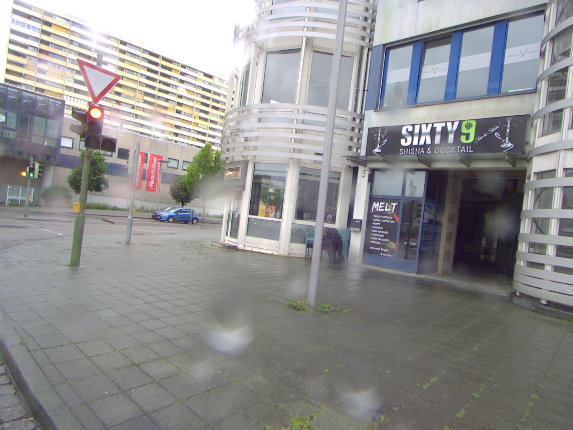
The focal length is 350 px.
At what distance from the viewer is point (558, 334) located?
521cm

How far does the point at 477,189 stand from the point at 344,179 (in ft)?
25.5

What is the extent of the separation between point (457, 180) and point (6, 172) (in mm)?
53204

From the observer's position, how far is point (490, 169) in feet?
29.9

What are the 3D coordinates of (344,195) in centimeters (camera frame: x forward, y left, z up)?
(1246, -209, 66)

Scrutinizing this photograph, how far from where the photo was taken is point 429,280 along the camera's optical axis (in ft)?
31.3

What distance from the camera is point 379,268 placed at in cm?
1096

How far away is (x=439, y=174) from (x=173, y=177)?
2086 inches

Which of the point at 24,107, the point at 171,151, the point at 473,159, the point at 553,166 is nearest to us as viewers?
the point at 553,166

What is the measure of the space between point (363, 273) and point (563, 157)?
6.39 meters

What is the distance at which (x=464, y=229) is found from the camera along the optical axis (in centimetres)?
2398

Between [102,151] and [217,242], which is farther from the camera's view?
[217,242]

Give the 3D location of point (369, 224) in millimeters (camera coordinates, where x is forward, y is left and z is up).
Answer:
(11541, -2773, -306)

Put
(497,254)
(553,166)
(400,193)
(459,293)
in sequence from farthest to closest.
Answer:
(497,254) → (400,193) → (459,293) → (553,166)

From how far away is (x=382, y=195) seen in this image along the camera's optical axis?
11.4 meters

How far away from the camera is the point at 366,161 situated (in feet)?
37.5

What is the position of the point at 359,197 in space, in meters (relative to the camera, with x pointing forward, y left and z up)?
(11.65, -2.45, 0.57)

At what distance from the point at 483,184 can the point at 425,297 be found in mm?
10584

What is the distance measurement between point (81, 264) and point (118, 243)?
464 centimetres

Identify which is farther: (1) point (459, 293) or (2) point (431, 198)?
(2) point (431, 198)

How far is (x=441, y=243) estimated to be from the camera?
11487mm

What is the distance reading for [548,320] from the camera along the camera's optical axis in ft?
19.9

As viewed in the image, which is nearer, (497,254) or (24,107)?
(497,254)
